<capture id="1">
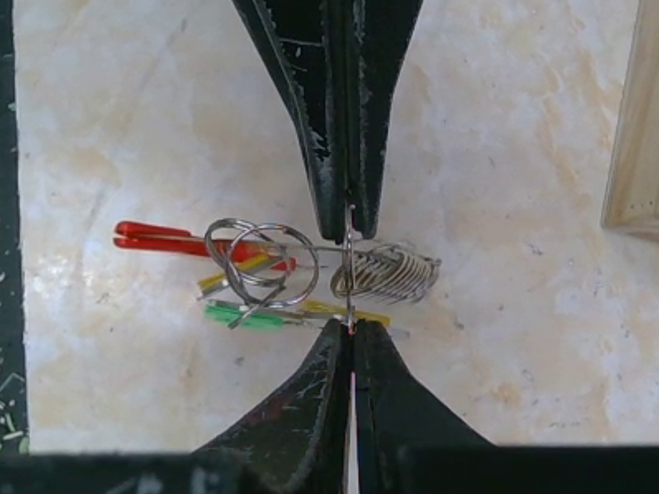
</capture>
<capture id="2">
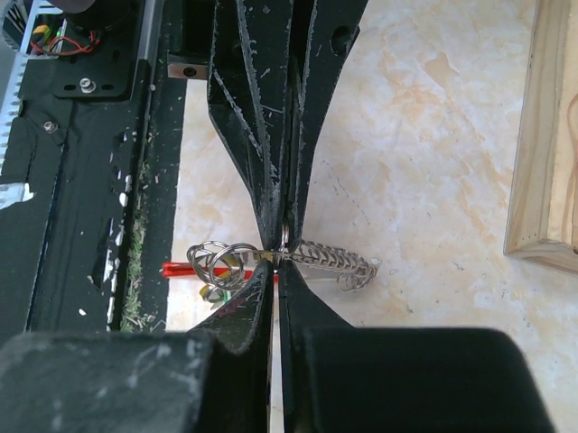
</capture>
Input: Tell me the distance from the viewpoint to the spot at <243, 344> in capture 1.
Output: 28.4 centimeters
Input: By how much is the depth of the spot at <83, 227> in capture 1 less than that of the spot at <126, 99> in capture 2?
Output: 4.8 centimeters
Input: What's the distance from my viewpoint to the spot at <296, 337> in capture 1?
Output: 28.8 centimeters
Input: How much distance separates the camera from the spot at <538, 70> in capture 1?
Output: 32.0 centimeters
